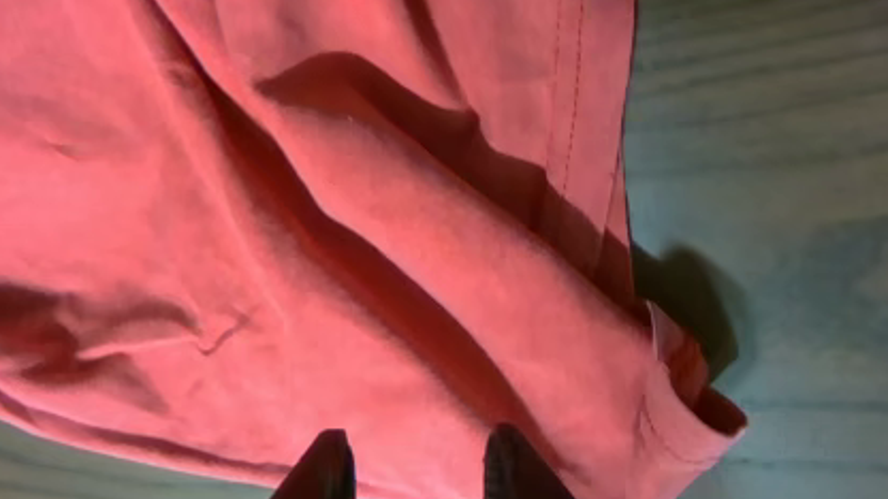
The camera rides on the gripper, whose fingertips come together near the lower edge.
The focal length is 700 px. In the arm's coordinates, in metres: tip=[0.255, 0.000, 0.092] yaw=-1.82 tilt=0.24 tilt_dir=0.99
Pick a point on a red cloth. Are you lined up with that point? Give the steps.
Red cloth: pixel (180, 101)
Where the gripper would land: (499, 243)
Gap right in the picture ≈ -0.094 m
Gap up in the picture ≈ 0.032 m
Picture right, in the arm's axes = (cos(yaw), sin(yaw)) = (cos(-1.82), sin(-1.82)) = (-0.247, -0.969)
Picture up, in the arm's axes = (-sin(yaw), cos(yaw)) = (0.969, -0.247)
Move = gap right · picture right + gap up · picture up = -0.094 · (-0.247, -0.969) + 0.032 · (0.969, -0.247) = (0.054, 0.083) m
Target = tip + move = (0.255, 0.000) + (0.054, 0.083) = (0.309, 0.083) m
Length of the move = √(0.054² + 0.083²) = 0.099 m
Lined up (within 0.02 m)? 0.099 ≥ 0.02, so no
